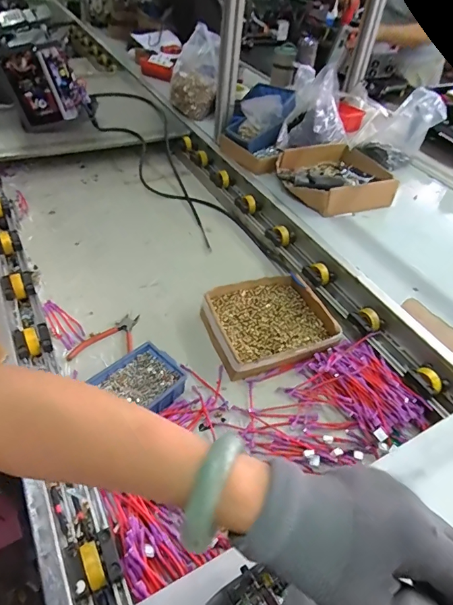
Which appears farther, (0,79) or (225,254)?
(0,79)

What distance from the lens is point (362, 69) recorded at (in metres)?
1.23

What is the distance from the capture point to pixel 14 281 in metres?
0.78

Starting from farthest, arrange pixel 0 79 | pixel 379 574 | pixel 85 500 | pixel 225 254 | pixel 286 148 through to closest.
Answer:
pixel 0 79
pixel 286 148
pixel 225 254
pixel 85 500
pixel 379 574

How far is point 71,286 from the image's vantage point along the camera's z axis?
0.85m

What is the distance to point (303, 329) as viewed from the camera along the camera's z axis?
772 mm

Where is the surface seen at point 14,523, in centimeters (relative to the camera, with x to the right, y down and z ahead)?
(-41.5, 43.2, 81.2)

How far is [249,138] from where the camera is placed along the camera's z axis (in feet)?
3.67

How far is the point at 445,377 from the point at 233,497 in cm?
58.5

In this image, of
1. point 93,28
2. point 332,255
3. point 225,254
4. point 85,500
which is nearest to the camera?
point 85,500

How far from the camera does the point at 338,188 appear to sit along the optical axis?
0.94 m

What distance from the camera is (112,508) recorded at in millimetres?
531

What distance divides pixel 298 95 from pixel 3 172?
85.8cm

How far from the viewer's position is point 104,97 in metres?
1.27

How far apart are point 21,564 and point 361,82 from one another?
1.54 metres

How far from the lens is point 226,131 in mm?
1112

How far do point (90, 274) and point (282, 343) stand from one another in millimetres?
434

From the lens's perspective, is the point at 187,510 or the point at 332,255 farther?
the point at 332,255

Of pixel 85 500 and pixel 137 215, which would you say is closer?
pixel 85 500

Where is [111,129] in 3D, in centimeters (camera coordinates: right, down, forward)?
(-33.2, -49.9, 119.9)

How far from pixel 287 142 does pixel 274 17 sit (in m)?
1.30

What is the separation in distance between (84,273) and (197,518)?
0.74 metres

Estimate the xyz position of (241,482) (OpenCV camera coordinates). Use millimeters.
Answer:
(9, 102, 236)
